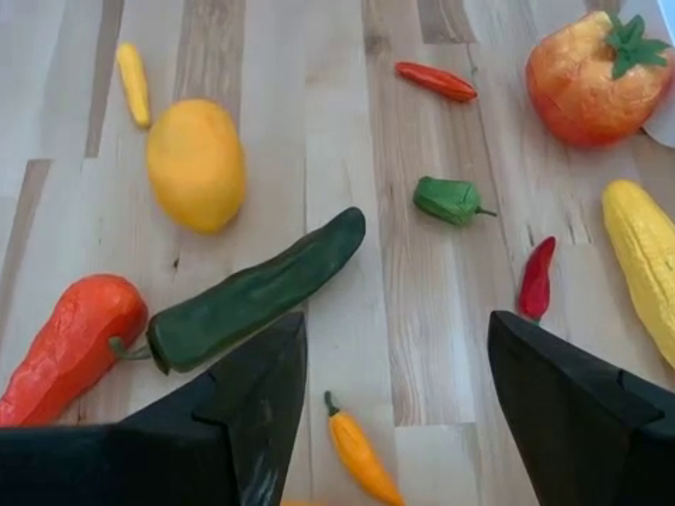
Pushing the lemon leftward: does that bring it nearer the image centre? no
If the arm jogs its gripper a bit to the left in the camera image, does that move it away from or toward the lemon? toward
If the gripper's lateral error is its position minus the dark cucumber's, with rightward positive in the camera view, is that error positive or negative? positive
